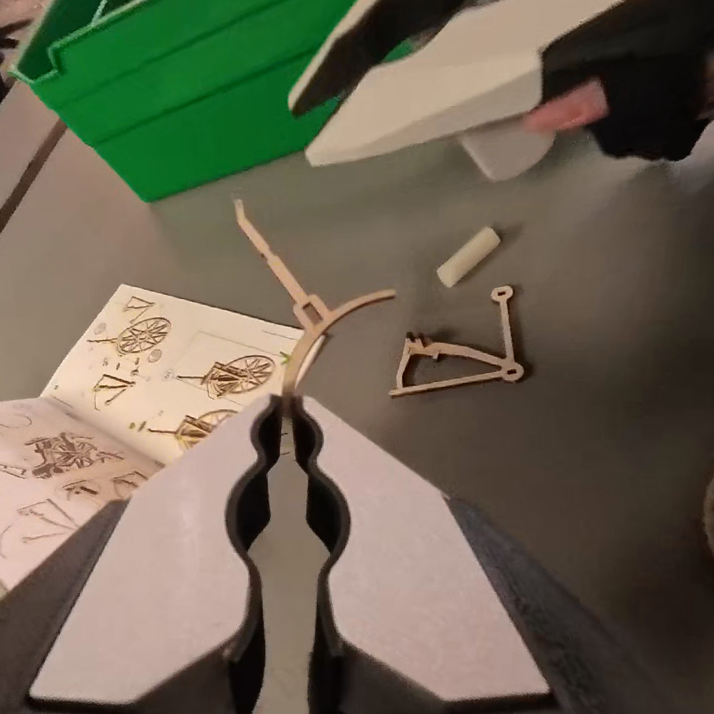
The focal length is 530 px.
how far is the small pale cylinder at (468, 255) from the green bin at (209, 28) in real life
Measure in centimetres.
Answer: 17.0
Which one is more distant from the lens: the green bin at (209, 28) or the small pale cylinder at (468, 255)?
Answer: green bin
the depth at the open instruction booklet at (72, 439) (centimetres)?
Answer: 25.0
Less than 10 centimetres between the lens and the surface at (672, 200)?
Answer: nope
